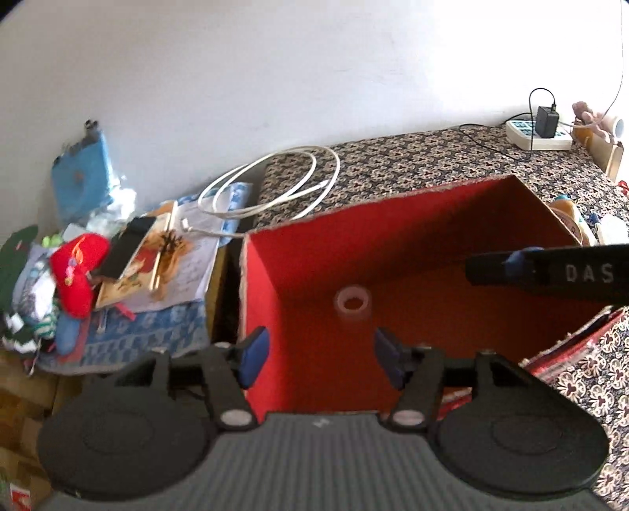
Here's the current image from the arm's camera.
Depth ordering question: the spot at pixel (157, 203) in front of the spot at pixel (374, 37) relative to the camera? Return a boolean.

False

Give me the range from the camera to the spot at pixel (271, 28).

430 mm

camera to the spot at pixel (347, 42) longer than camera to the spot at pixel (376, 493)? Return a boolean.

True

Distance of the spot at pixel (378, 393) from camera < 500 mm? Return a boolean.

True

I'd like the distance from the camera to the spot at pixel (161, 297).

417 mm

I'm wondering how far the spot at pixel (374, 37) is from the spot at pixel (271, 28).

205 mm

